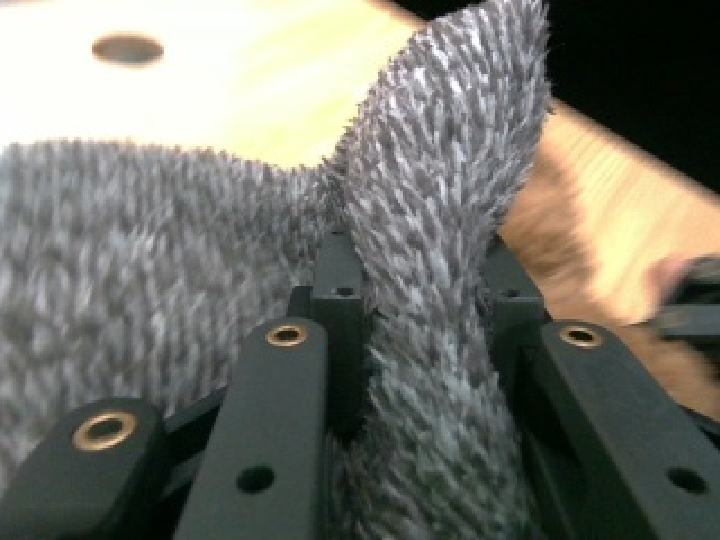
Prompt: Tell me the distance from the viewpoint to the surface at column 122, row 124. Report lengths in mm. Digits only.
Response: 310

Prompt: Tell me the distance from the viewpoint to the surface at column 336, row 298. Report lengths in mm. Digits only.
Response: 83

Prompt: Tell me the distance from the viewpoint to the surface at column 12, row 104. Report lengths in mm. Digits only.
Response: 303

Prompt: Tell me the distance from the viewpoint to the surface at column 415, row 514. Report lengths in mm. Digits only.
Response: 72

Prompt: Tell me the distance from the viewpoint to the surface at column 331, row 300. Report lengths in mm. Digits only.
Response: 83

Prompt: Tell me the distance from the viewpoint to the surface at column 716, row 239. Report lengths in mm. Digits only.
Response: 349

